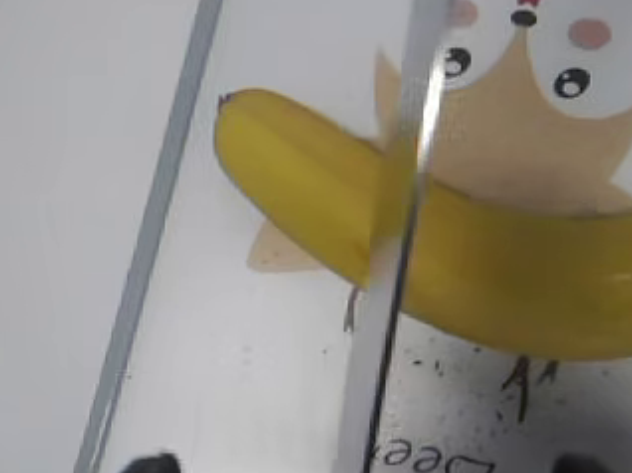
i need the depth for the spot at (265, 320)
Use mm. Digits only.
309
i need the depth for the spot at (515, 8)
Use mm. Digits only.
308
i need the depth for the spot at (454, 440)
Use mm. Digits only.
295
